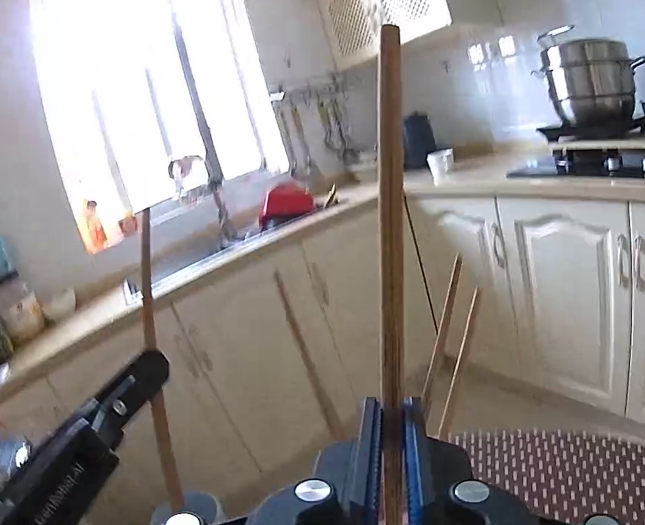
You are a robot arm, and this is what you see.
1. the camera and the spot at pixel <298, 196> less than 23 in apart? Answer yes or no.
No
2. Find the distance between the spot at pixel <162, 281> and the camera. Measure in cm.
119.7
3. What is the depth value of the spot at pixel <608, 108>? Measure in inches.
34.5
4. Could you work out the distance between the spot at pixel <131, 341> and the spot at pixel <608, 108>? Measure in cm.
141.1
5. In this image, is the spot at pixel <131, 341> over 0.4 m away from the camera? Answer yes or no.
Yes
